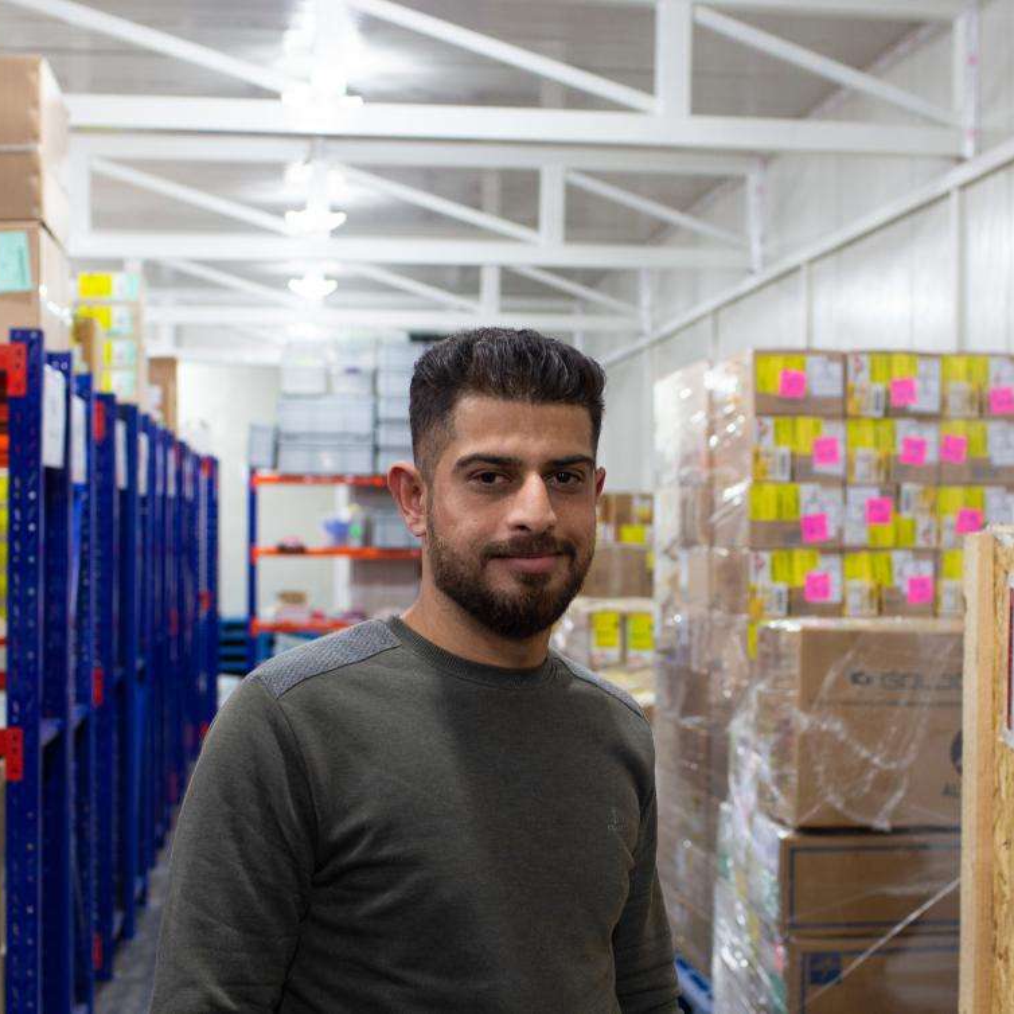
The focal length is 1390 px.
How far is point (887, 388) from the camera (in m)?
5.49
